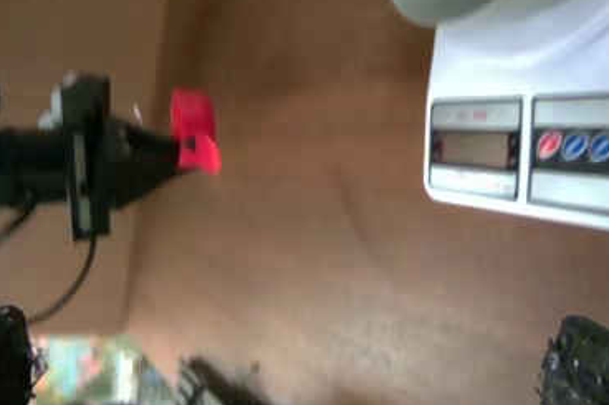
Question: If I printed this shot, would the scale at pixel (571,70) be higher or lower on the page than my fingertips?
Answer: Higher.

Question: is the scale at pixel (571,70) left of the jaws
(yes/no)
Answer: No.

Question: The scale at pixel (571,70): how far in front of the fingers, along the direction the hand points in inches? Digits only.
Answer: 7.3

